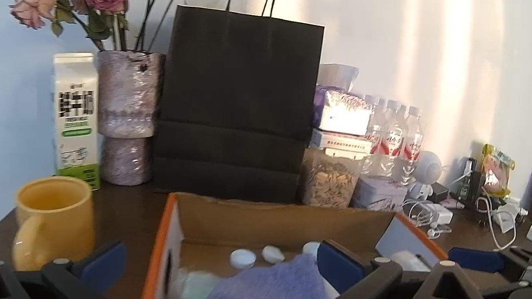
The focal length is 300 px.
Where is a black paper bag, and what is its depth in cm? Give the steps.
Pixel: (234, 128)
Opposite edges: (162, 95), (311, 115)
Apparent size = √((311 − 162)² + (115 − 95)²) = 150 px
True size ≈ 25.5 cm
Depth = focal length × true size / apparent size = 300 × 25.5 / 150 = 51.0 cm
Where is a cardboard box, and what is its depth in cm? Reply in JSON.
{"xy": [200, 230], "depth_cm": 38.5}
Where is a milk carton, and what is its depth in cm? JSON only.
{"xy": [75, 74], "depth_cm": 41.8}
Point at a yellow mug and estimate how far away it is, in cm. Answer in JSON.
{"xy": [55, 220], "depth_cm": 27.6}
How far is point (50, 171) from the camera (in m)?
0.636
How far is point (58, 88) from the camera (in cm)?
40.2
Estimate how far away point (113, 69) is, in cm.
45.3
